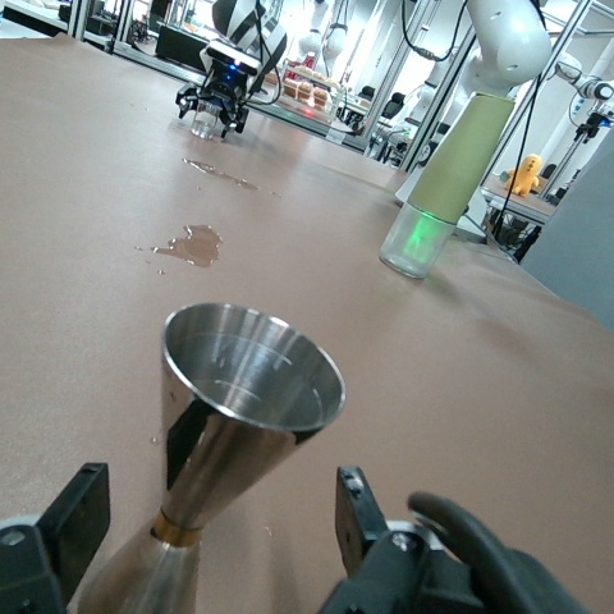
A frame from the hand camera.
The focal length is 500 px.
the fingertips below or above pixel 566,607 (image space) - Above
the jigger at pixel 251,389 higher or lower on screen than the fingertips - Higher
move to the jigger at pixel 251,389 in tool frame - Right: 0.4 inches, up: 1.7 inches, back: 0.7 inches
